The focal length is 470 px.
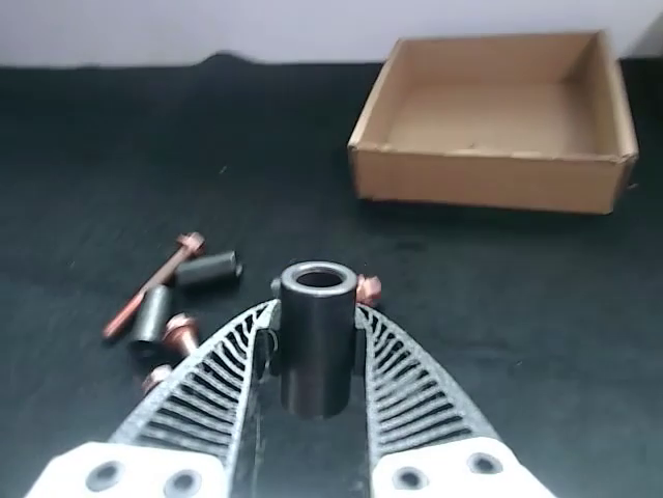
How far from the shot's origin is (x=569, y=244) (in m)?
0.26

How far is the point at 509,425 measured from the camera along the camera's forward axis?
0.650ft

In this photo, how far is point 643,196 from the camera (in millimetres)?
270

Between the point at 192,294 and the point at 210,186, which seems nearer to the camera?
the point at 192,294

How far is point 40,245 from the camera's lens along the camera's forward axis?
1.141ft

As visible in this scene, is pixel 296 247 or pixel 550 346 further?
pixel 296 247

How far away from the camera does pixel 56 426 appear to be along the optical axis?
9.34 inches

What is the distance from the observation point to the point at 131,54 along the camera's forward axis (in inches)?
19.86

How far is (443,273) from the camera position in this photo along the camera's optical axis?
0.26 meters

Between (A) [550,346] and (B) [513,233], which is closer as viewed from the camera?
(A) [550,346]

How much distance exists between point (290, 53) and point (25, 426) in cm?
36.9

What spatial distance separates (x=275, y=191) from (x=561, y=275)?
0.644ft

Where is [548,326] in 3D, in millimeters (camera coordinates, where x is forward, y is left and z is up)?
(226, -106, -40)

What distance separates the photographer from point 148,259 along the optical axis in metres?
0.31

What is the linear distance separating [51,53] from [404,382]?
0.59 m

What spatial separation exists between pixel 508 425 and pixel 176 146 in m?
0.34

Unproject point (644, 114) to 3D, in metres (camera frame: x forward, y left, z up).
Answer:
(0.320, -0.216, 0.087)

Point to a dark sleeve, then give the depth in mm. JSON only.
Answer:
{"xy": [316, 337], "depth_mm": 116}
